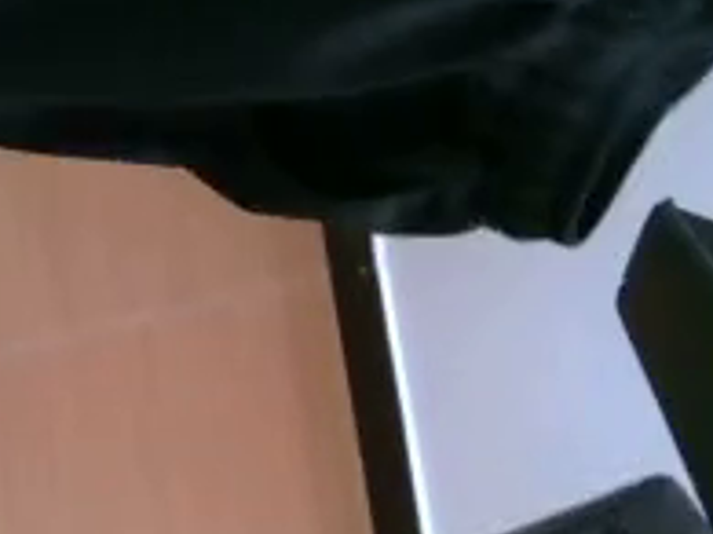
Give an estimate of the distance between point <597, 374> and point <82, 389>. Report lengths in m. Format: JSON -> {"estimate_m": 0.71}
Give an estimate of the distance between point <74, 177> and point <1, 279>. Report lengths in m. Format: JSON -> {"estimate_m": 0.19}
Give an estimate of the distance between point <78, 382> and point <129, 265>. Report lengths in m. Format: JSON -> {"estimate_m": 0.19}
